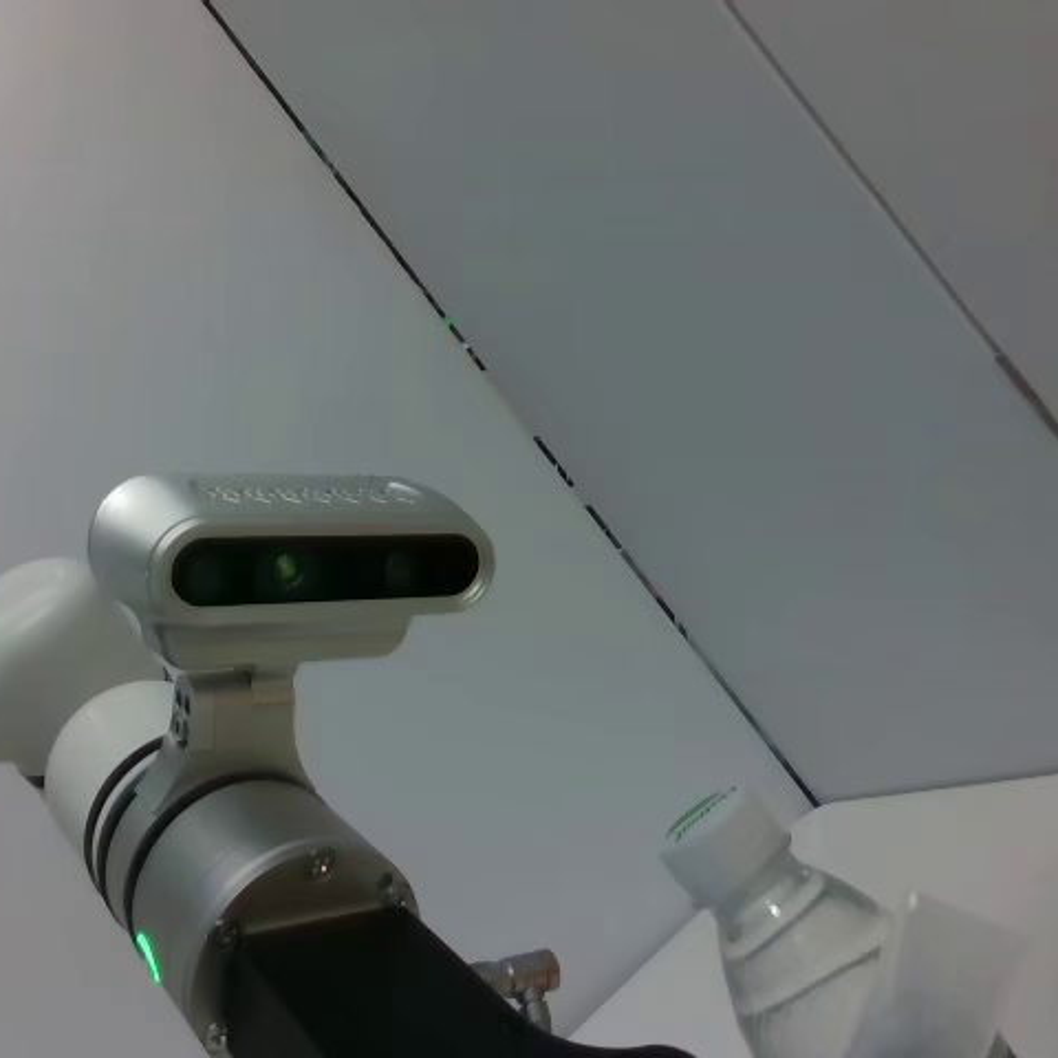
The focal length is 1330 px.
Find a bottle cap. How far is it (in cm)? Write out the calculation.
Location: (724, 838)
Edge pixels: (677, 879), (763, 807)
Span in the image = √((763 - 677)² + (879 - 807)²) = 112 px
Actual span ≈ 3.1 cm
Distance from the camera = focal length · actual span / span in the image = 1330 · 3.1 / 112 = 36.8 cm
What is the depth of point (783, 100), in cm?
60.2
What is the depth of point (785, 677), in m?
0.89
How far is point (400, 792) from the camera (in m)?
0.88
